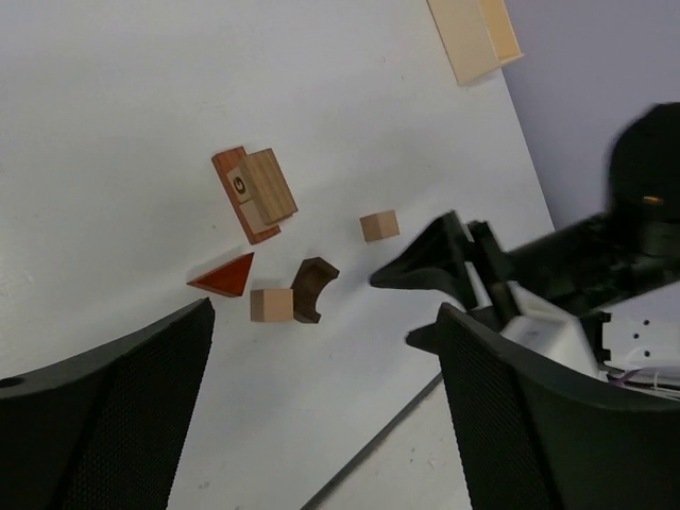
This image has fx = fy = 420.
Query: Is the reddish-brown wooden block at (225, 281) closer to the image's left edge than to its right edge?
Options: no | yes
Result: yes
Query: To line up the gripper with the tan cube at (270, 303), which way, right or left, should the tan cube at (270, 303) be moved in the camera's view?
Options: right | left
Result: right
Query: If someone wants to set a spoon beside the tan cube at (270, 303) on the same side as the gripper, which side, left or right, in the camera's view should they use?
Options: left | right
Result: right
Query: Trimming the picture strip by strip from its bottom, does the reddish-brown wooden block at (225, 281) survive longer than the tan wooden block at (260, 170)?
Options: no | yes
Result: no
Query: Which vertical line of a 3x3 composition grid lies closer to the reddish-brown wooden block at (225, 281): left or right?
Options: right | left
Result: left
